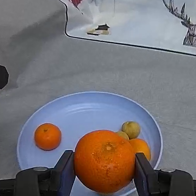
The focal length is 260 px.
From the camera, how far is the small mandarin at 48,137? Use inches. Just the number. 13.8
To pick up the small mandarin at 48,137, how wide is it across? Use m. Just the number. 0.038
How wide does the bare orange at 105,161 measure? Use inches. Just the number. 1.1
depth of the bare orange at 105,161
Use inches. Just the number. 4.6
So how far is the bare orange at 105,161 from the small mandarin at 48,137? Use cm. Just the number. 24.8
